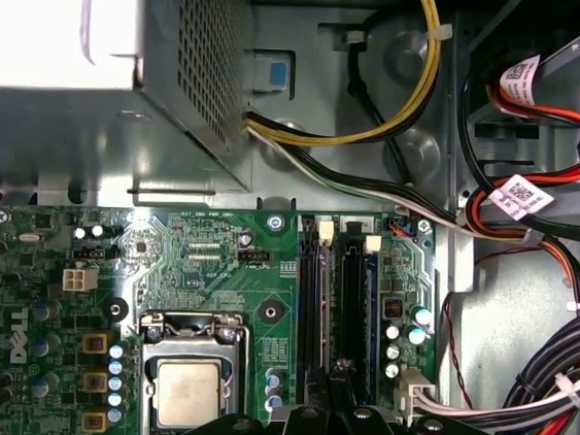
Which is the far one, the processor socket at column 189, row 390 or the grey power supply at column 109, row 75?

the processor socket

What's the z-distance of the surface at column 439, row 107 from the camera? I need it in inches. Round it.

8 in

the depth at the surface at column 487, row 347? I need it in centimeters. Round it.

21 cm

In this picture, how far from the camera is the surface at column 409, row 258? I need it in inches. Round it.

8 in

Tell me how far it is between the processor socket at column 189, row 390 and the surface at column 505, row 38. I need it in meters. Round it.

0.21 m

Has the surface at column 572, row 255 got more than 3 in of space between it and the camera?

yep

